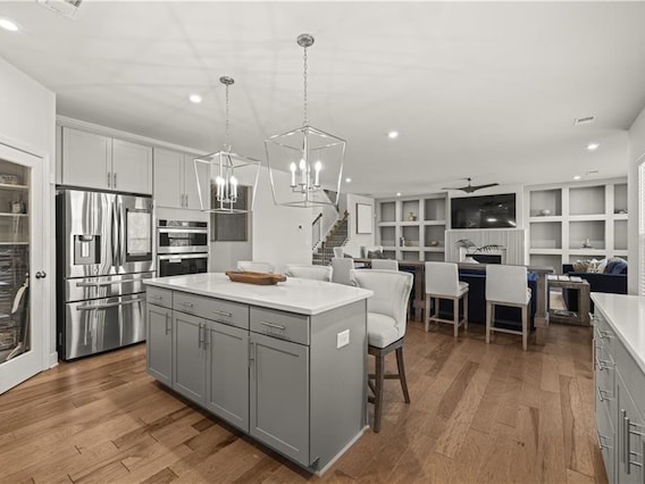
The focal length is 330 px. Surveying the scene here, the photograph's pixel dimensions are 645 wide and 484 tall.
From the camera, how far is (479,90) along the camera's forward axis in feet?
10.0

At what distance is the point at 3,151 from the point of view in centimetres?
265

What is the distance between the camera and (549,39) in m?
2.28

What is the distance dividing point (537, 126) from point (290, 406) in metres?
4.23

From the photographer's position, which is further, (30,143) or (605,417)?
(30,143)

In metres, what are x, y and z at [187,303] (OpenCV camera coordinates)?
(-1.02, 0.47, 2.47)

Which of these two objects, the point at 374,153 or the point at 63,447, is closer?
the point at 63,447

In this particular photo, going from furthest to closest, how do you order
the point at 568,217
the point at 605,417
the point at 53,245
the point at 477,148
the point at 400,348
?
the point at 568,217
the point at 477,148
the point at 53,245
the point at 400,348
the point at 605,417

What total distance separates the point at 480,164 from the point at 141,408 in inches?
246

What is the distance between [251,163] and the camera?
3.06 meters

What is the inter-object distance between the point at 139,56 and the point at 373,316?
8.72 ft

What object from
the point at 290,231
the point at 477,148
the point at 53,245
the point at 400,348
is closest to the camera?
the point at 400,348

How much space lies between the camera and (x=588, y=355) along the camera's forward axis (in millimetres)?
3777

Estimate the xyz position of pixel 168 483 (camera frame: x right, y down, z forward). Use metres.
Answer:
(-0.83, 1.30, 1.76)

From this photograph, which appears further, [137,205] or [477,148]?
[477,148]

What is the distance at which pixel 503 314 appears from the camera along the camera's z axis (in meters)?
4.75

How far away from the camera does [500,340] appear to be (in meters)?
4.33

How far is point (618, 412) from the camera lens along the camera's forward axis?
146 cm

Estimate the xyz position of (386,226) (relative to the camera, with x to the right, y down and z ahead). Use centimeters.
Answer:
(221, -53, 1141)

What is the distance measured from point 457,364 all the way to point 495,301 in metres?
1.14

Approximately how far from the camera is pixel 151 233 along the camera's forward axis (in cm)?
406

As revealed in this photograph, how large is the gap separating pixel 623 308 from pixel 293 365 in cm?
186

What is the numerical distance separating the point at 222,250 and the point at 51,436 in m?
3.46
